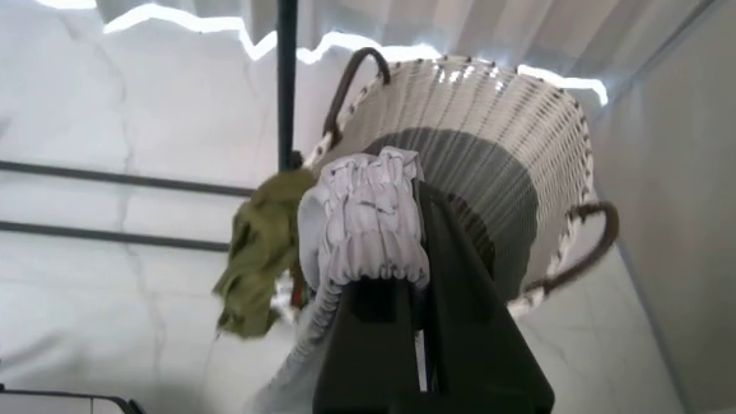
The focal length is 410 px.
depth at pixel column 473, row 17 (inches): 46
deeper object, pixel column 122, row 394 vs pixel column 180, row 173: pixel column 180, row 173
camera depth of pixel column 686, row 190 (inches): 36
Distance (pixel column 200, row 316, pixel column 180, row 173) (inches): 14
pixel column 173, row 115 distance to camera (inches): 41
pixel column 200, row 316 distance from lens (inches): 31
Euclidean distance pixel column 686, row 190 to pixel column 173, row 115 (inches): 48
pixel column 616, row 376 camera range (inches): 34
